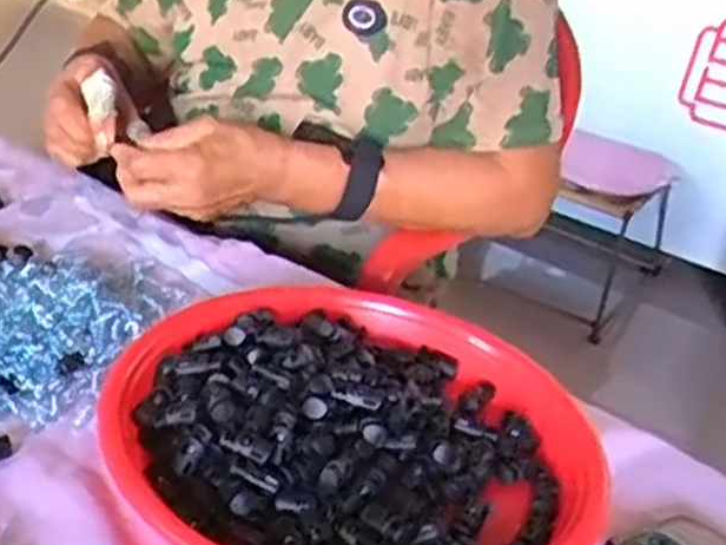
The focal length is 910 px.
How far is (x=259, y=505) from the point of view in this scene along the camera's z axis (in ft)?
1.384

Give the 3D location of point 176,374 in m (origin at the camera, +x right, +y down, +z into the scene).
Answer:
(-0.102, 0.055, 0.488)

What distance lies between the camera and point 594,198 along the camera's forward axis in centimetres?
172.9

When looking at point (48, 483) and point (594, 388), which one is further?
point (594, 388)

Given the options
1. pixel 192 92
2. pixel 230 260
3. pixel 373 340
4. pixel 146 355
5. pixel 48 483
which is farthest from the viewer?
pixel 192 92

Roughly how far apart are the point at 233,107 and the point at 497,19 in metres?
0.240

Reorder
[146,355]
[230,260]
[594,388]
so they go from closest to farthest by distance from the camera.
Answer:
[146,355]
[230,260]
[594,388]

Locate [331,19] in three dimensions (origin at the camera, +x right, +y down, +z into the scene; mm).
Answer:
(-27, -209, 760)

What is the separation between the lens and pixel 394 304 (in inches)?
22.95

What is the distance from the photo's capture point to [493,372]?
55.6 cm

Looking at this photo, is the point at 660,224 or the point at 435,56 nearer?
the point at 435,56

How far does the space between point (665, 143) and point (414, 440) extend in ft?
5.051

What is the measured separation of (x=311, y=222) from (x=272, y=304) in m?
0.252

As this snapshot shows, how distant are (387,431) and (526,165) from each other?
34.7 cm

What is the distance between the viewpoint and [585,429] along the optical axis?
50.6 cm

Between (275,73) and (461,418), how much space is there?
378 millimetres

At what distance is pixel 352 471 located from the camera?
448mm

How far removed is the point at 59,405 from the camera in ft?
1.566

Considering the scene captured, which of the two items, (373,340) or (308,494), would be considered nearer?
(308,494)

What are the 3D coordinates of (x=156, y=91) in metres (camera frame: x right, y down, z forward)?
(-0.219, -0.192, 0.953)

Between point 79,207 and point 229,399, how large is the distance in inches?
12.09

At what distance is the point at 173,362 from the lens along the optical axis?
1.622ft

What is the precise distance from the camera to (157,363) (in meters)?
0.495
